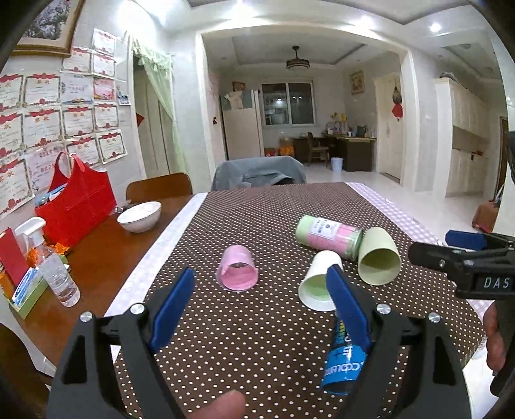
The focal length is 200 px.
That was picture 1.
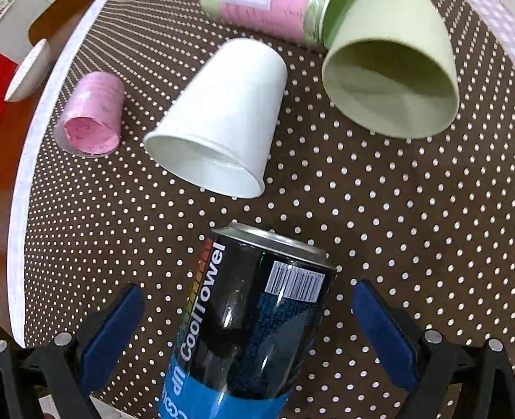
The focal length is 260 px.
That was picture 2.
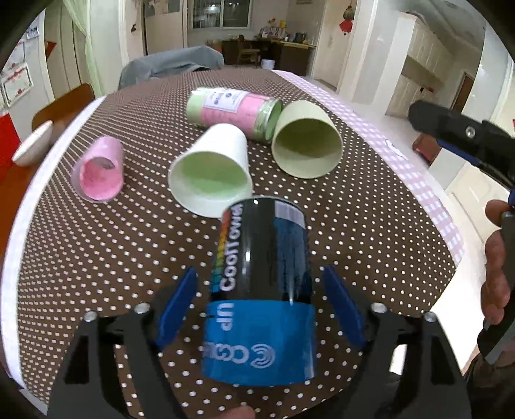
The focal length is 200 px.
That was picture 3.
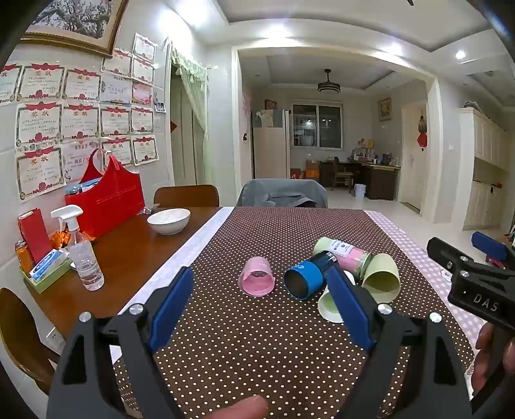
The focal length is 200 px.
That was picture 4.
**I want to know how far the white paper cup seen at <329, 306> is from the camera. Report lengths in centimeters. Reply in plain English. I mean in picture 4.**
The white paper cup seen at <329, 306> is at a depth of 32.5 cm.

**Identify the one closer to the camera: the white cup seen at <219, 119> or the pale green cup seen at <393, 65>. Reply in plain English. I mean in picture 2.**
Measured from the camera, the closer of the white cup seen at <219, 119> and the pale green cup seen at <393, 65> is the white cup.

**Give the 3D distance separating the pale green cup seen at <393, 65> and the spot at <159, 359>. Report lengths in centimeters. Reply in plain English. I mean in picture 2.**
distance from the pale green cup seen at <393, 65> to the spot at <159, 359> is roughly 29.1 cm

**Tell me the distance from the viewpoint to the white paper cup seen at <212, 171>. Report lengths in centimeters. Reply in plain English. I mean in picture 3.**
The white paper cup seen at <212, 171> lies at roughly 18.8 cm from the camera.

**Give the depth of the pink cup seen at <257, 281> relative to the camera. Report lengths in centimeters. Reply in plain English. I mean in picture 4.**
The estimated depth of the pink cup seen at <257, 281> from the camera is 37.7 cm.

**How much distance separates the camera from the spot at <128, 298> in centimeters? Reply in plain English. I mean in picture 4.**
The depth of the spot at <128, 298> is 34.5 cm.

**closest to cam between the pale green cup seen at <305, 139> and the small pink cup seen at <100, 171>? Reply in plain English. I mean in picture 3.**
Comparing how far the pale green cup seen at <305, 139> and the small pink cup seen at <100, 171> are from the camera, the nearer is the small pink cup.

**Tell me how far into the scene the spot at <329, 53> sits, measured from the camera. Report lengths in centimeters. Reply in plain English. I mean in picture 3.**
The estimated depth of the spot at <329, 53> from the camera is 264.5 cm.

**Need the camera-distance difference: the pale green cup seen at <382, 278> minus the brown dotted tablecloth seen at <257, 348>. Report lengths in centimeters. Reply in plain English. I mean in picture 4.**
Depth-wise, the pale green cup seen at <382, 278> exceeds the brown dotted tablecloth seen at <257, 348> by 10.8 cm.

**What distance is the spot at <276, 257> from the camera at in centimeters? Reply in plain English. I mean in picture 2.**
The distance from the camera to the spot at <276, 257> is 9.7 cm.

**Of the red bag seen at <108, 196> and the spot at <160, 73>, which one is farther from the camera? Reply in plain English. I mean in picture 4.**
Measured from the camera, the farther of the spot at <160, 73> and the red bag seen at <108, 196> is the spot at <160, 73>.

